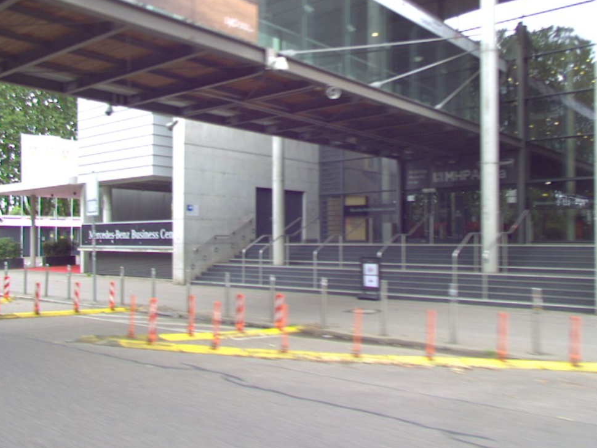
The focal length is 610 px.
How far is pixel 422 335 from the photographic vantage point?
1170 centimetres

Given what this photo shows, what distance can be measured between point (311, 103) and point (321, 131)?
3.89 m

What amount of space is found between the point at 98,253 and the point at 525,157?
1869 cm

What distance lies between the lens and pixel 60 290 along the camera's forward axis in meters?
22.1

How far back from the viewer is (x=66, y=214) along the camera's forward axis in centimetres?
6128

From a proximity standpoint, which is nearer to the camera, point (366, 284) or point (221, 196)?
point (366, 284)

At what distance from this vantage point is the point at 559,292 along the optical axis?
14963 millimetres

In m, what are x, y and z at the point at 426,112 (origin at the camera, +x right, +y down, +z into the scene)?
(3.45, -2.93, 16.86)

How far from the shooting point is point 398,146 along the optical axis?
21.9 meters

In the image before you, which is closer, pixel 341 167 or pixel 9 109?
pixel 341 167

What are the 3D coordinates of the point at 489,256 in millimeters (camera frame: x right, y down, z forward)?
(5135, 837, 16765)

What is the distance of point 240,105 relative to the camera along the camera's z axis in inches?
594

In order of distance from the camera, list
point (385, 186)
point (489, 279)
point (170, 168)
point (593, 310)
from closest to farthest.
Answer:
point (593, 310) → point (489, 279) → point (170, 168) → point (385, 186)

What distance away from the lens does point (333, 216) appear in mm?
28100

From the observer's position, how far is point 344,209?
27874 mm

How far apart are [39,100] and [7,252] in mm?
23893

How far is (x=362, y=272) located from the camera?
17313mm

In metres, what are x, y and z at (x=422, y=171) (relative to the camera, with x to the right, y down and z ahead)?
(5.04, -2.10, 25.47)

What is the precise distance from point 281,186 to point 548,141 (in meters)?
9.75

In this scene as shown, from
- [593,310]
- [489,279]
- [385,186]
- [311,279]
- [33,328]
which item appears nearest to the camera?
[33,328]

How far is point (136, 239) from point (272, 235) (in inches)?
227

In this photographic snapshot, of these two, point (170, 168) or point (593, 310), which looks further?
point (170, 168)

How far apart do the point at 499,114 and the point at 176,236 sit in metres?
11.9
